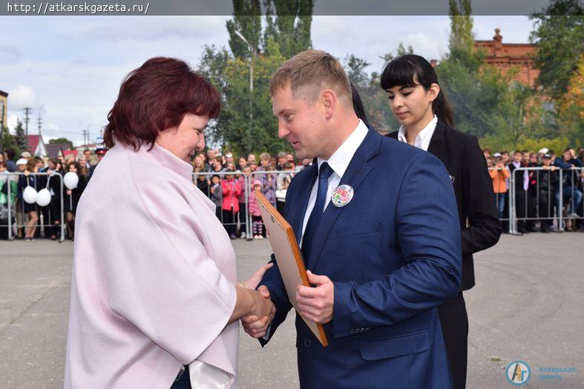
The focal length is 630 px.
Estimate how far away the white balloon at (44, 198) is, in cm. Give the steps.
Opposite edges: (44, 188), (44, 206)
True span: about 38.0 cm
Span in the image = 206 - 188 = 18 px
Distance = focal length * true span / span in the image = 630 * 38.0 / 18 = 1330.0 cm
